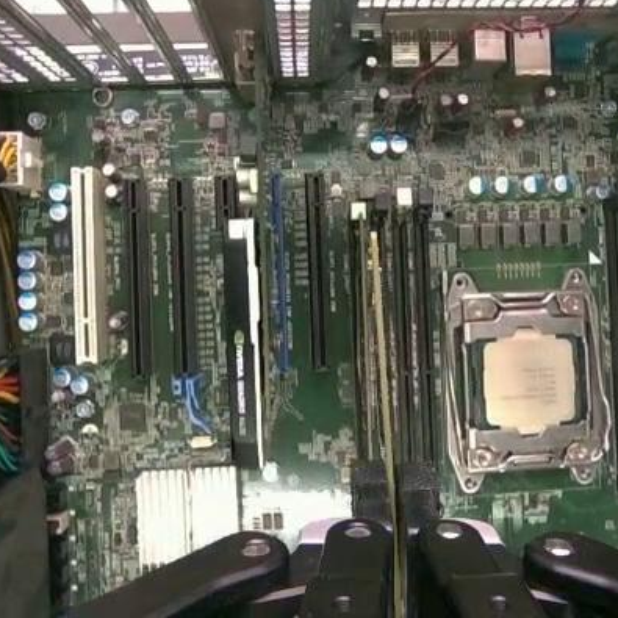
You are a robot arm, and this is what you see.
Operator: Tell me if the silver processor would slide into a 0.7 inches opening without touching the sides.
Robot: no
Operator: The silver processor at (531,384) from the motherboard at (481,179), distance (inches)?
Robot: 3.9 inches
